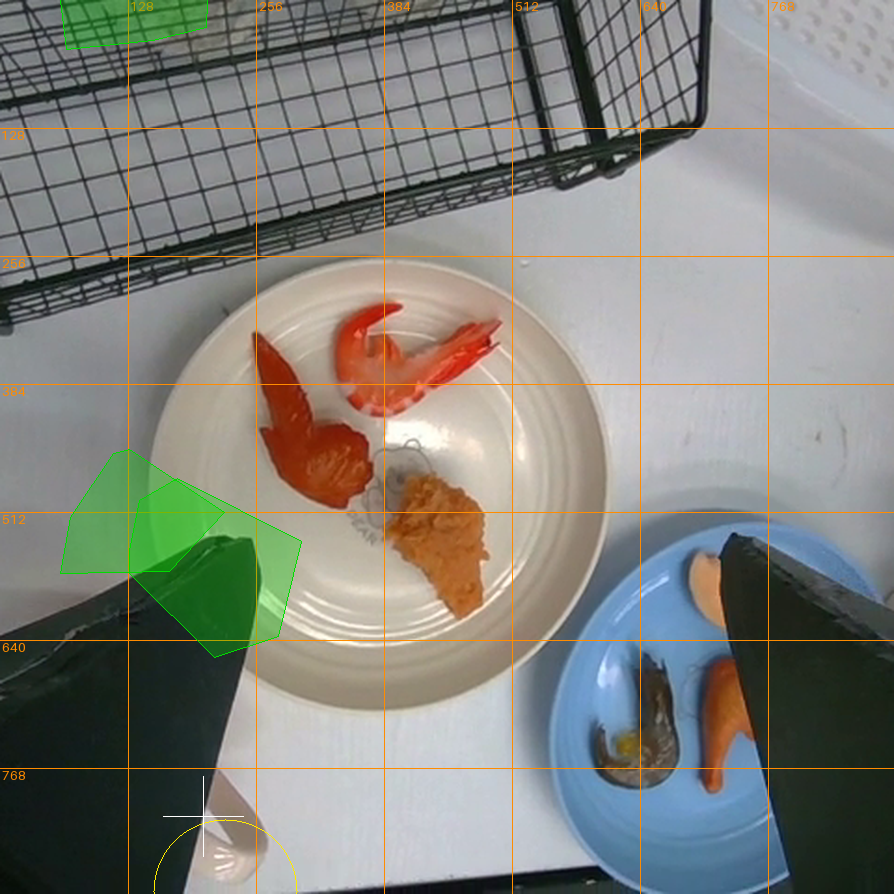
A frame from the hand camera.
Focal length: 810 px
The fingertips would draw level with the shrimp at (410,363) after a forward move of 17.7 centimetres.
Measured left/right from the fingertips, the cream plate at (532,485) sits 1.9 centimetres to the right.
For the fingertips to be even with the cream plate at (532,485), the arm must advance 15.5 centimetres.
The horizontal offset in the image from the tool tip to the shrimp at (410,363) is 3.6 centimetres to the left.
